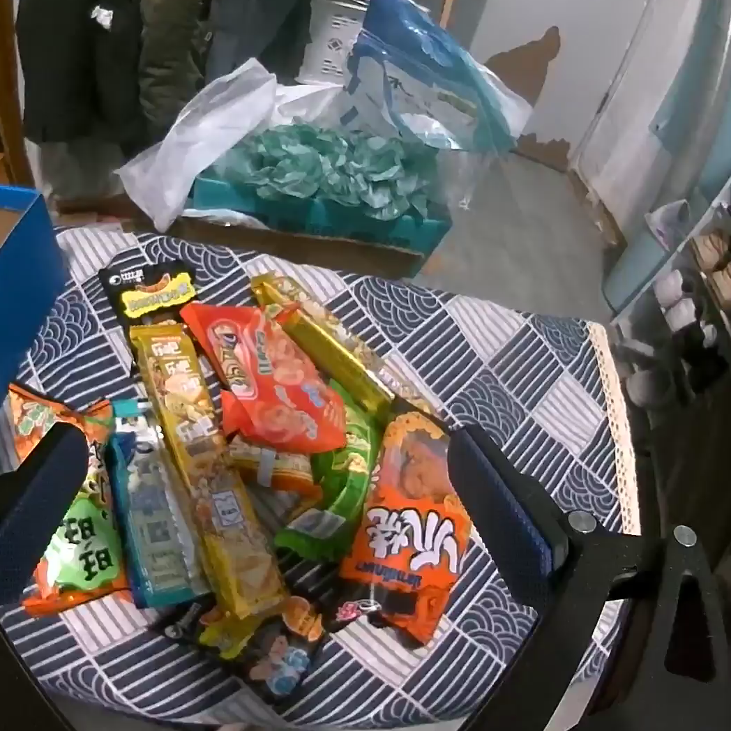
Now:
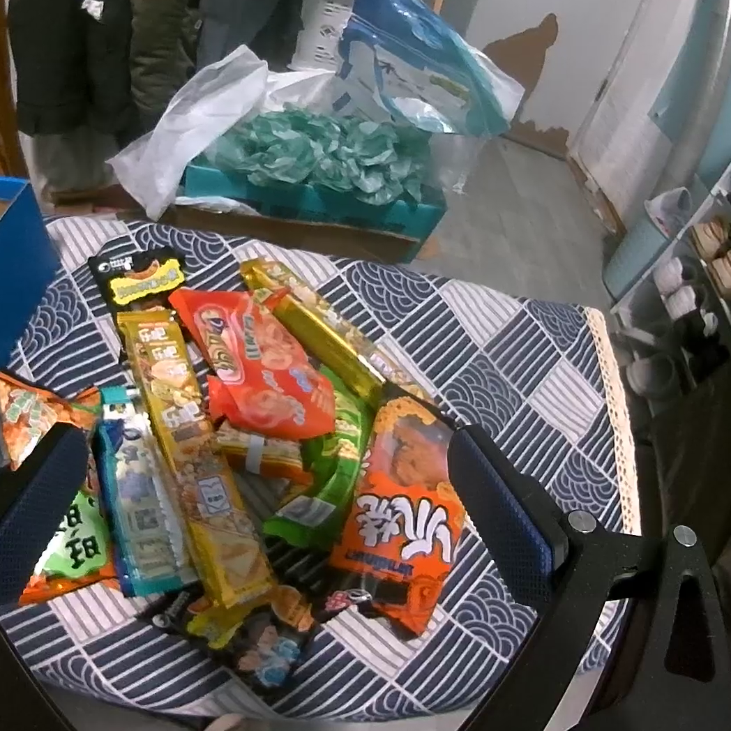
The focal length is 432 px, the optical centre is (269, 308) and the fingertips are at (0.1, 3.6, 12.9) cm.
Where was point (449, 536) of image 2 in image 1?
[456, 548]
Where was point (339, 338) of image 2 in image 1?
[348, 353]
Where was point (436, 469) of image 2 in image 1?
[443, 482]
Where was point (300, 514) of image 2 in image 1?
[311, 527]
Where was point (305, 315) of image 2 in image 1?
[315, 330]
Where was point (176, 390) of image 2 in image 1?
[190, 405]
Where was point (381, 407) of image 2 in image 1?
[390, 421]
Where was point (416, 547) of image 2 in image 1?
[424, 558]
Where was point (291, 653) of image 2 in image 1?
[301, 663]
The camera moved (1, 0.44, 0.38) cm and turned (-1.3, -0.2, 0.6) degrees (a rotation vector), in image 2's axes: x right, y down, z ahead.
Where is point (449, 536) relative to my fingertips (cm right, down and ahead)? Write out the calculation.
Match in image 1: (456, 548)
Lens distortion: too large to triangulate
Estimated depth ≈ 24.2 cm
Right of the camera ≈ 12.0 cm
Down from the camera ≈ 15.3 cm
From the fingertips = (right, down, depth) − fingertips = (12.0, 15.3, 24.2) − (0.1, 3.6, 12.9) = (11.9, 11.7, 11.3) cm
Is that point where the fingertips would close? no
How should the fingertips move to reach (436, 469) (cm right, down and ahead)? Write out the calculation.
Match in image 1: (443, 482)
Lens distortion: too large to triangulate
Estimated depth ≈ 26.3 cm
Right of the camera ≈ 11.3 cm
Down from the camera ≈ 11.0 cm
From the fingertips = (right, down, depth) − fingertips = (11.3, 11.0, 26.3) − (0.1, 3.6, 12.9) = (11.2, 7.4, 13.4) cm
Is that point where the fingertips would close? no
